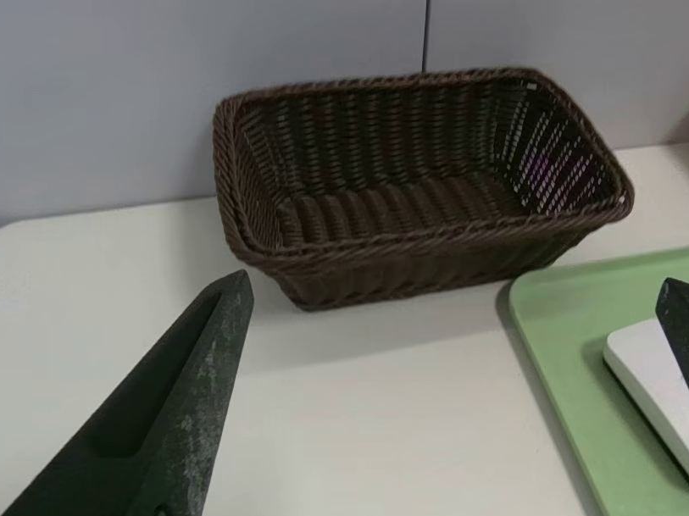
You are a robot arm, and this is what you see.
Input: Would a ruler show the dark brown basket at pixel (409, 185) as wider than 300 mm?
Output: No
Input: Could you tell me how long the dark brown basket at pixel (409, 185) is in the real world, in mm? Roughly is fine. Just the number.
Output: 297
